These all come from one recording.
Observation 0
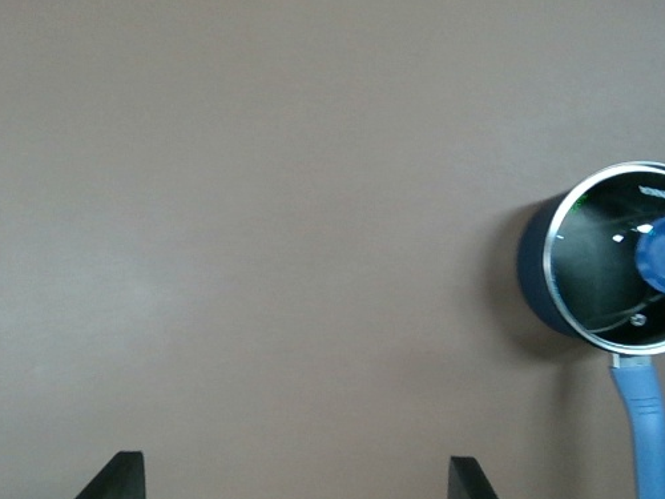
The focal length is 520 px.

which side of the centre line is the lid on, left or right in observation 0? right
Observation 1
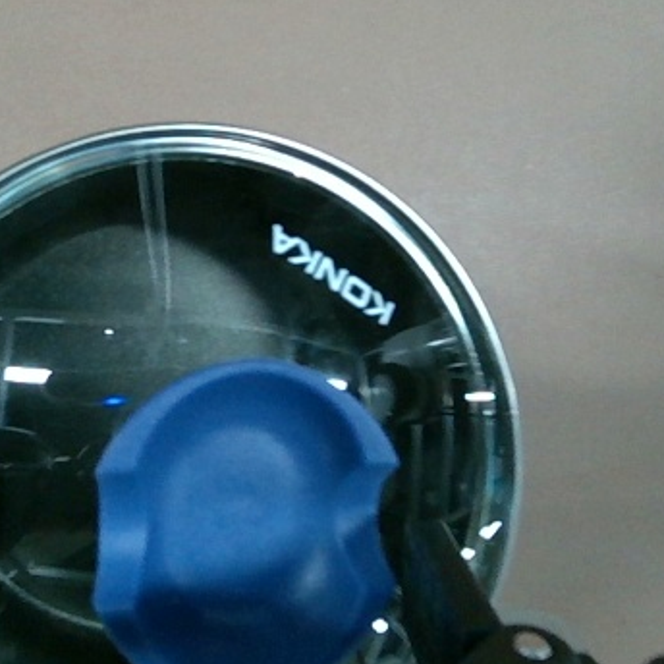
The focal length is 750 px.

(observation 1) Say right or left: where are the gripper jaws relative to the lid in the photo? right
